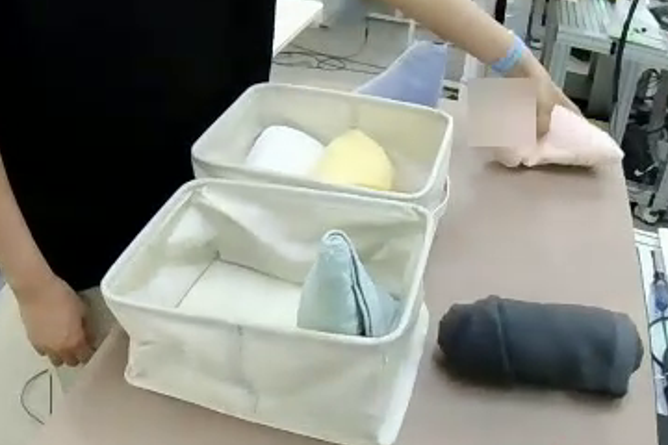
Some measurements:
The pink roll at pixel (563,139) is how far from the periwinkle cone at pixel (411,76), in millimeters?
about 267 mm
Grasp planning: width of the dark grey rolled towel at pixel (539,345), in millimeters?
about 90 mm
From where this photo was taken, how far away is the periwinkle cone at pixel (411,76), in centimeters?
about 94.4 cm
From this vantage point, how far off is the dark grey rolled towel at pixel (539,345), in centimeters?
about 63.6 cm
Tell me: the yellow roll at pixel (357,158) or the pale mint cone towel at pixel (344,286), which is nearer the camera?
the pale mint cone towel
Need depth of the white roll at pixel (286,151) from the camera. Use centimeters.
about 86.6 cm
